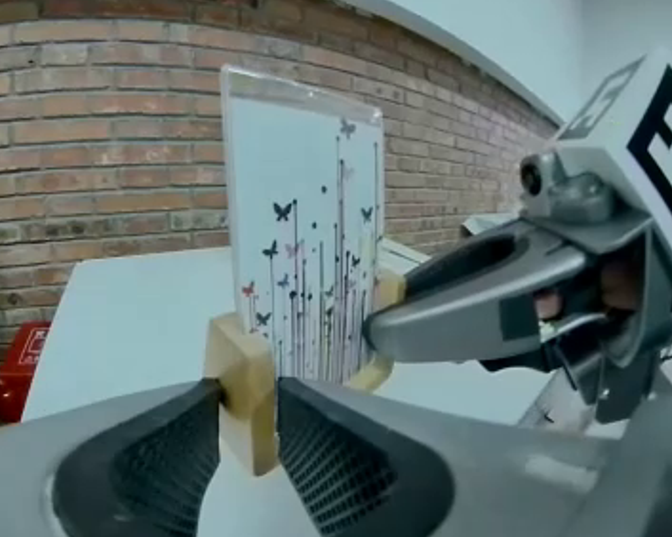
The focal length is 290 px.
Point to a wooden foot block. 244,387
